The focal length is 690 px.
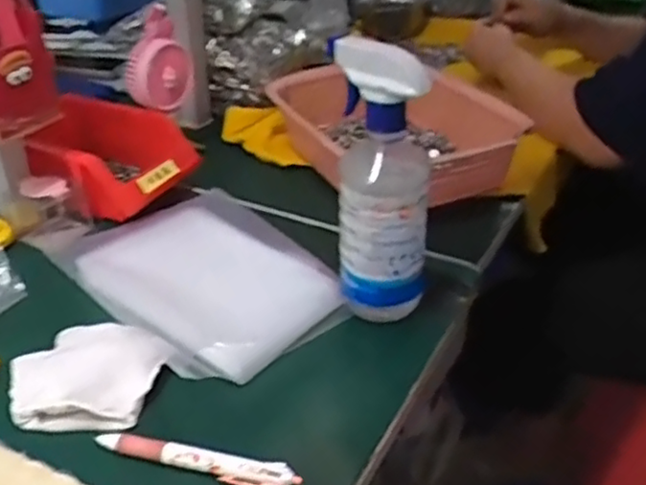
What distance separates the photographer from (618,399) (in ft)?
3.262

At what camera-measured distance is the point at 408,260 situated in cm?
54.3

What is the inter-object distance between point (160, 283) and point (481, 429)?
2.436ft

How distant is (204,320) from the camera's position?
0.594 meters

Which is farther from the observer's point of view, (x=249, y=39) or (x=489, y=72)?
(x=489, y=72)

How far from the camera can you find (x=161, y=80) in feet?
2.541

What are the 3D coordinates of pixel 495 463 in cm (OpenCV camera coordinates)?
(29.6, 38.0, 118.0)

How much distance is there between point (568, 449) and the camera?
110.6 centimetres

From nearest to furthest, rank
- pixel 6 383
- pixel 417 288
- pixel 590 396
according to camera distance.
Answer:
pixel 6 383 < pixel 417 288 < pixel 590 396

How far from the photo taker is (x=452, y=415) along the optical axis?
0.880 metres

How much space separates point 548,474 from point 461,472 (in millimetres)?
152

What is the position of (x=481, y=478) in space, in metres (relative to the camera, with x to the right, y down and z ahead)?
(0.279, 0.416, 1.209)

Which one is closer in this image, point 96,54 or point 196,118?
point 196,118

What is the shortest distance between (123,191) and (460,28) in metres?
0.760

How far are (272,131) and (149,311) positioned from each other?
0.344 m

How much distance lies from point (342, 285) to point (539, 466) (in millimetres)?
748

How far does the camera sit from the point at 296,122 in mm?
779

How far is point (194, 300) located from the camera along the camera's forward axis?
2.002 feet

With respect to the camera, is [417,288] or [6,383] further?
[417,288]

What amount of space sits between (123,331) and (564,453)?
2.763 feet

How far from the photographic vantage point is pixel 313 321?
1.859 feet

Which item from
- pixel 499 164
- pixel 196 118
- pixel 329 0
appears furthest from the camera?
pixel 329 0

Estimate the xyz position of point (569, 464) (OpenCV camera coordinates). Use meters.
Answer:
(0.402, 0.361, 1.117)
